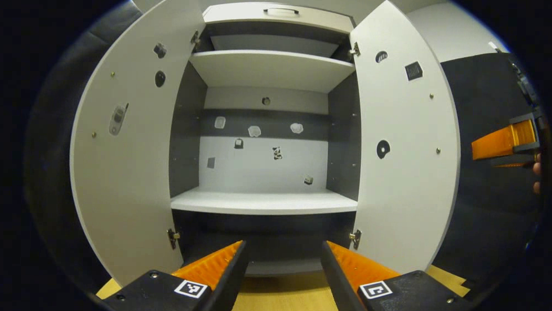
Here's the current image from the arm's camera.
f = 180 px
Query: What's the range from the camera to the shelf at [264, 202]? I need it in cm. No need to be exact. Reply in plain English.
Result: The shelf at [264, 202] lies at roughly 45 cm from the camera.
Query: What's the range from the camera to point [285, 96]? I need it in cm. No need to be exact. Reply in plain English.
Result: Point [285, 96] lies at roughly 66 cm from the camera.
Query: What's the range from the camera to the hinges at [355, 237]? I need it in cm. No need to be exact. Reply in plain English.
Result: The hinges at [355, 237] lies at roughly 37 cm from the camera.
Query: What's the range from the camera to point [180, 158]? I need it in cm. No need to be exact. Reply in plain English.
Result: Point [180, 158] lies at roughly 46 cm from the camera.
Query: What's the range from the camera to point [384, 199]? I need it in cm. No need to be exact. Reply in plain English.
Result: Point [384, 199] lies at roughly 30 cm from the camera.
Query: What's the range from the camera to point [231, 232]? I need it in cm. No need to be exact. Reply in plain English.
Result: Point [231, 232] lies at roughly 57 cm from the camera.
